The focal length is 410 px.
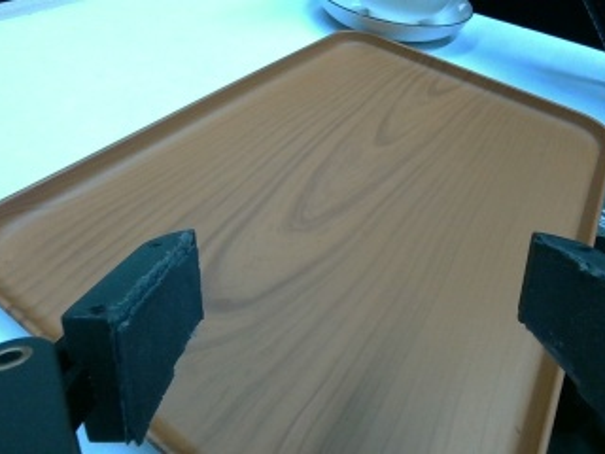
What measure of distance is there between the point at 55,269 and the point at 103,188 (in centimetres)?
5.8

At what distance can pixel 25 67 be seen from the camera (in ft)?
1.077

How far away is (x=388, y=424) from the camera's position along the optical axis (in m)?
0.162

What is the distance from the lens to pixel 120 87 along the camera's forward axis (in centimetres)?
31.9

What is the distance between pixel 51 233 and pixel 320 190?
147 millimetres

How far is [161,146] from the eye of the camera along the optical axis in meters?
0.270

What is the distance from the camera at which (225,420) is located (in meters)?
0.159

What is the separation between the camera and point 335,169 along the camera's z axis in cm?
27.0

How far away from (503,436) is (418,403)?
0.116 feet

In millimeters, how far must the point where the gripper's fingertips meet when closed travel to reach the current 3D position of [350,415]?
87

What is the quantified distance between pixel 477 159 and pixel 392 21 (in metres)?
0.187

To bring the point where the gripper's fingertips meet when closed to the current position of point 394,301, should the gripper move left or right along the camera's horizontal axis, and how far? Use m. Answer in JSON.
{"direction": "right", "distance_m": 0.029}

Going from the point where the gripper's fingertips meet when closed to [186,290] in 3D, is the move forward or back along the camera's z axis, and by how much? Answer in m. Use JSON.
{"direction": "back", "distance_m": 0.021}

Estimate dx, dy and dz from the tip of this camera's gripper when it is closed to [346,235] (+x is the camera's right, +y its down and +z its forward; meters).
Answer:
(0.009, -0.002, 0.118)

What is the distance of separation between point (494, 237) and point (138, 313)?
0.220 metres

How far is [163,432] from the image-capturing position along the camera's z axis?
155 millimetres

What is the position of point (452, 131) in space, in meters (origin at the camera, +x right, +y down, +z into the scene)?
(0.117, -0.074, 0.312)

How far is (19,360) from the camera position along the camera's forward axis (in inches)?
2.50

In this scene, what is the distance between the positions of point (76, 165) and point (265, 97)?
0.146 meters

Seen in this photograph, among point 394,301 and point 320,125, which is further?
point 320,125

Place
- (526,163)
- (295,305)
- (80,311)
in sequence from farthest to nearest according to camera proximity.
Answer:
(526,163)
(295,305)
(80,311)

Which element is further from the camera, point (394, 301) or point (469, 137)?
point (469, 137)

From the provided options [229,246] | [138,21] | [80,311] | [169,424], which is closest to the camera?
[80,311]

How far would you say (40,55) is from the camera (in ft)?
1.124

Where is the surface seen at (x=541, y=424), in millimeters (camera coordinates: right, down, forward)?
(97, 80, 159)

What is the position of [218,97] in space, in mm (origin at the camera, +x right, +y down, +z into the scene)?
(-61, -95, 304)

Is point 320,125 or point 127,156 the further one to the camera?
point 320,125
